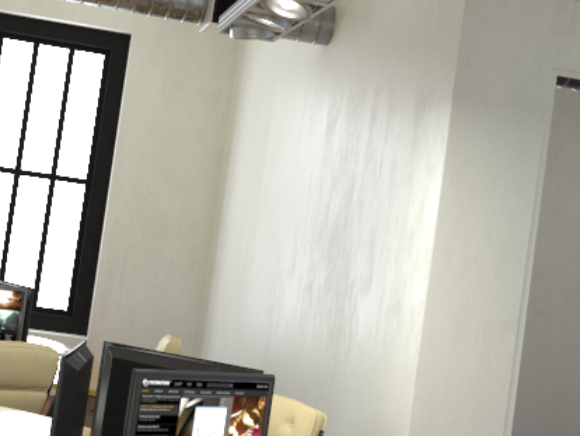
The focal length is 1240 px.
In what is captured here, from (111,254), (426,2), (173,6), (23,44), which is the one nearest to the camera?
(426,2)

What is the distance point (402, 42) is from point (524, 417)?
759cm

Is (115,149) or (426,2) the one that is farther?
(115,149)

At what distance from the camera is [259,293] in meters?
10.7

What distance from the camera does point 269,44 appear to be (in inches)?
467

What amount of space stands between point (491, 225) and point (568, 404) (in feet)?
26.8

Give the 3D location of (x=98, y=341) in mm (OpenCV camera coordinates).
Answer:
(-2051, 1316, 13183)

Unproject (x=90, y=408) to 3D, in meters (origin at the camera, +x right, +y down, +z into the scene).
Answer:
(-1.39, 1.32, 8.55)

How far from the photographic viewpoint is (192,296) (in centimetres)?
1342

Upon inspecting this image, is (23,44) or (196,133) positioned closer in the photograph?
(196,133)

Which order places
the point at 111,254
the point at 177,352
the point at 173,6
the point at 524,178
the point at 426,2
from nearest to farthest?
1. the point at 524,178
2. the point at 426,2
3. the point at 173,6
4. the point at 177,352
5. the point at 111,254

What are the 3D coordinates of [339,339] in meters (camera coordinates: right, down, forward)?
(0.32, 0.80, 8.18)

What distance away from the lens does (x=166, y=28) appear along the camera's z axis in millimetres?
13347

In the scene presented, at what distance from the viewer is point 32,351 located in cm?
780

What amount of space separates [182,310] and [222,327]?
4.49 ft

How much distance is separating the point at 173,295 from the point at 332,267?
16.6 feet

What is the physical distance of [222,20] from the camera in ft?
20.6

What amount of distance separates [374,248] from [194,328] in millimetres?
5992

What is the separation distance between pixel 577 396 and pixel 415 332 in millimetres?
8198

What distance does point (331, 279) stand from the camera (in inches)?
338

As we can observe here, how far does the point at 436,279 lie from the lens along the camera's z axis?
22.1 ft

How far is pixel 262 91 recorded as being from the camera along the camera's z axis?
11.8 m

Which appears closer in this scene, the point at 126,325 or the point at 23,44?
the point at 126,325
